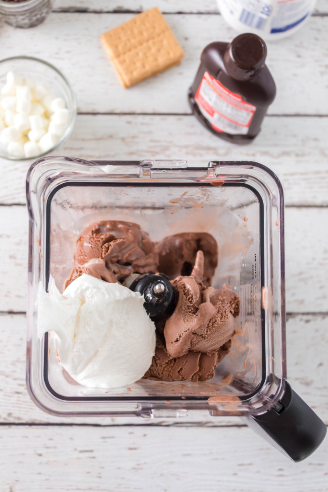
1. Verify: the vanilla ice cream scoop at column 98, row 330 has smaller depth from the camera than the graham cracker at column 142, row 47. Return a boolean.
True
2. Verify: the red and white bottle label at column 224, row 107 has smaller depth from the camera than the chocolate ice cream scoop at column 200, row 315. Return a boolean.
False
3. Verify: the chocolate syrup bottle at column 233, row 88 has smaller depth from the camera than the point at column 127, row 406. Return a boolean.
False
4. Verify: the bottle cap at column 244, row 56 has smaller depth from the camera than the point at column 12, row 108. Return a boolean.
True
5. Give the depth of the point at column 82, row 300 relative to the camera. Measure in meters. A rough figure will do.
The point at column 82, row 300 sits about 0.43 m away.
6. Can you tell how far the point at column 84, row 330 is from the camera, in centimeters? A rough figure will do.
Close to 43 cm.
